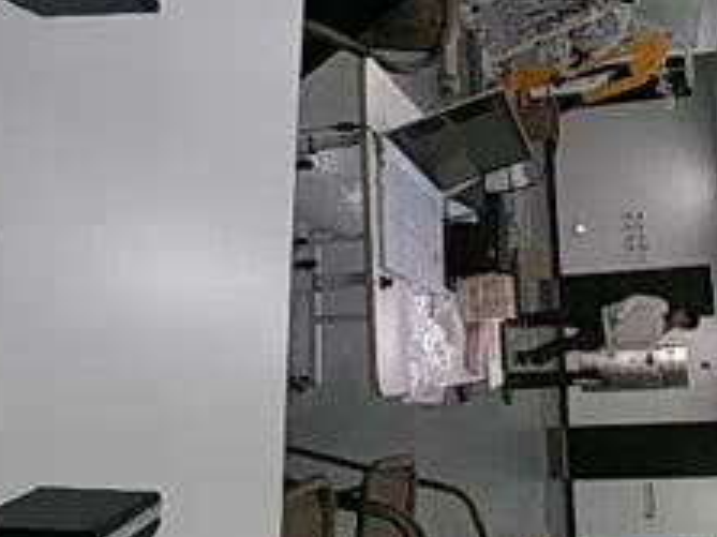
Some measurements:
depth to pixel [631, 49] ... 590.0cm
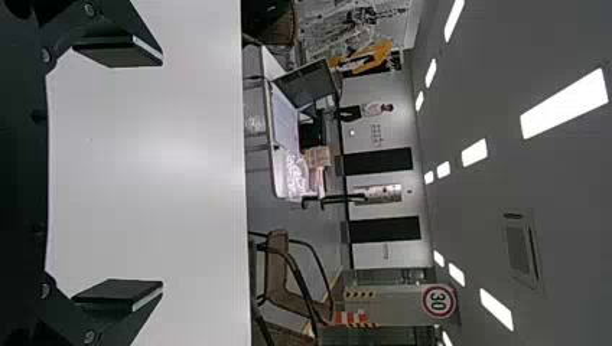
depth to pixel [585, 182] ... 253.3cm
